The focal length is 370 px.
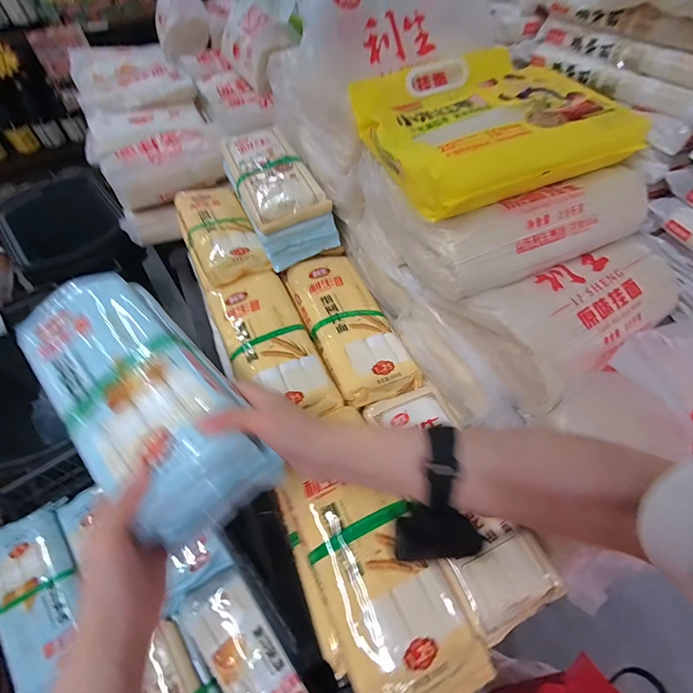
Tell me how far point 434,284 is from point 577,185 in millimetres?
177

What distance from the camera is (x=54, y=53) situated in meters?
1.69

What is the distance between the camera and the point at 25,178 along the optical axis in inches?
78.74

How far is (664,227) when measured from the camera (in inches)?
16.45

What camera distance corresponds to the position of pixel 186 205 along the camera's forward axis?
68.9 cm

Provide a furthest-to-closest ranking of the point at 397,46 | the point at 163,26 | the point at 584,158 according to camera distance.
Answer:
the point at 163,26 → the point at 397,46 → the point at 584,158

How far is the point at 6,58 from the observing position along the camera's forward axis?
164.2cm

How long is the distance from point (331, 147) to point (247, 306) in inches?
9.95

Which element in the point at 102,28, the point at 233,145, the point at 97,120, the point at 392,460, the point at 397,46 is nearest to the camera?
the point at 392,460

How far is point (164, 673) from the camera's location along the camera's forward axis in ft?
1.96

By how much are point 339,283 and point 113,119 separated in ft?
2.52

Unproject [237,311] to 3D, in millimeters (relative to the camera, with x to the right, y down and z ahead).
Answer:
(-159, -50, 543)

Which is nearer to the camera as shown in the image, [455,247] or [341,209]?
[455,247]

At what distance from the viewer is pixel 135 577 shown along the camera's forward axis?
25.1cm

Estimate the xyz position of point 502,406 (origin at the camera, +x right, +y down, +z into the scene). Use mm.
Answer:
(168, 64, 403)

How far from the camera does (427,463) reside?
0.28m

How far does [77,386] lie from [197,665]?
58.1 cm

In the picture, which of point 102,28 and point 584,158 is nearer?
point 584,158

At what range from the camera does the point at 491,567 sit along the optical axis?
1.237 feet

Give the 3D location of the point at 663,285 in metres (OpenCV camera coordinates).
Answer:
(0.378, -0.072, 0.445)

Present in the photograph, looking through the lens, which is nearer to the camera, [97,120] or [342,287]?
[342,287]

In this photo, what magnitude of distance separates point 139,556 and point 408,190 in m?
0.40

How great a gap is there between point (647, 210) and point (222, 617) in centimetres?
86.6
